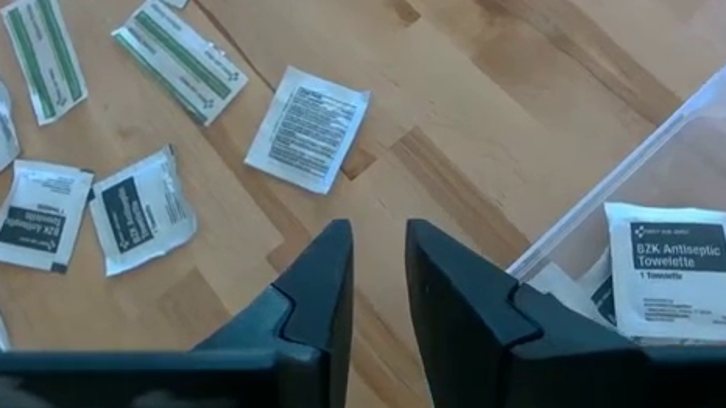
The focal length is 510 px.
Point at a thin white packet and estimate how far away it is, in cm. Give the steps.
Location: (142, 209)
Edge pixels: (124, 170), (156, 258)
Span in the image = sqrt((156 - 124)^2 + (258 - 170)^2) = 94 px
True span: about 5.2 cm
Depth = focal length * true span / span in the image = 510 * 5.2 / 94 = 28.2 cm
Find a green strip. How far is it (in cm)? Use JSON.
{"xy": [179, 53], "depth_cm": 28.9}
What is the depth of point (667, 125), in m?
0.235
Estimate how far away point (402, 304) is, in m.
0.235
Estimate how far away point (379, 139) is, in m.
0.257
